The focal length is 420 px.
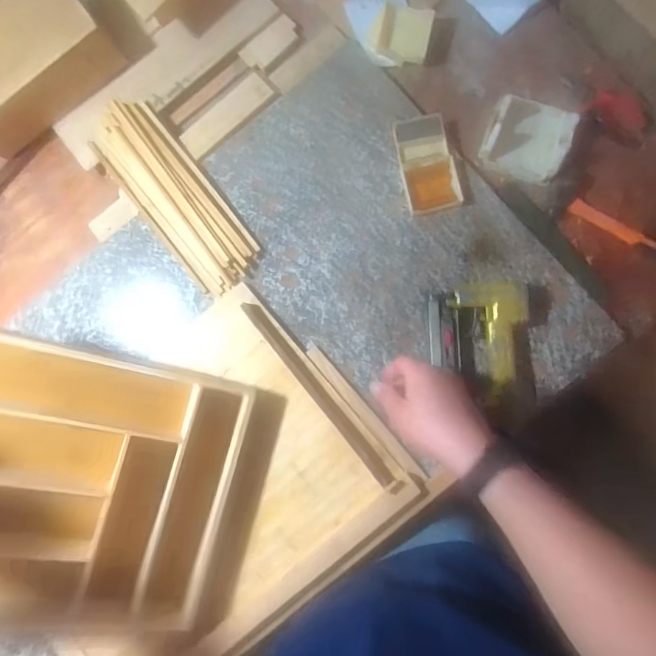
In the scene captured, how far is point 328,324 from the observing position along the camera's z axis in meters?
0.620

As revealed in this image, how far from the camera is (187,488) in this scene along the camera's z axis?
1.804 feet

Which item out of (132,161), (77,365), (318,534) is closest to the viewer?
(77,365)

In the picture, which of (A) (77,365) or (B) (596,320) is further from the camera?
(B) (596,320)

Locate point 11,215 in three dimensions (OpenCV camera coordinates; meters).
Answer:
(-0.526, -0.187, 0.699)

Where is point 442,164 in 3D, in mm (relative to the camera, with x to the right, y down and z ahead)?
(168, -240, 618)

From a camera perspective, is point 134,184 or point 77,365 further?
point 134,184

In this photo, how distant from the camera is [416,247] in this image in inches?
24.30

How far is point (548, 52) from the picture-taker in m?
0.638

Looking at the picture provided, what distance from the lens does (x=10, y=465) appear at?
1.643ft

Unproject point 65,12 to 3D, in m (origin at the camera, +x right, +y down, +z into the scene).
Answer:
(-0.357, -0.429, 0.572)

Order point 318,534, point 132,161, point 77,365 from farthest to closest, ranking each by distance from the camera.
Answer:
point 132,161 → point 318,534 → point 77,365

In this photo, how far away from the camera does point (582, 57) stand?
627 mm

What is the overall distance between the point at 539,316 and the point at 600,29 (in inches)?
17.25

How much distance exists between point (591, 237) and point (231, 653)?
0.767 metres

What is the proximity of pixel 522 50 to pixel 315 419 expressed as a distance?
63.7 cm

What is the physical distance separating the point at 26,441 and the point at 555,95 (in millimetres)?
862

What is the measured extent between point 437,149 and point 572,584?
55.0cm

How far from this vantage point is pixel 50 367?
514mm

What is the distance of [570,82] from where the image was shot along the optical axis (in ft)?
2.055

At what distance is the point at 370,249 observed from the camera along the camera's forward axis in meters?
0.623

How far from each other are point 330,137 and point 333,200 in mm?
99

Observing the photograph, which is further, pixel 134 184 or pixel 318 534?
pixel 134 184
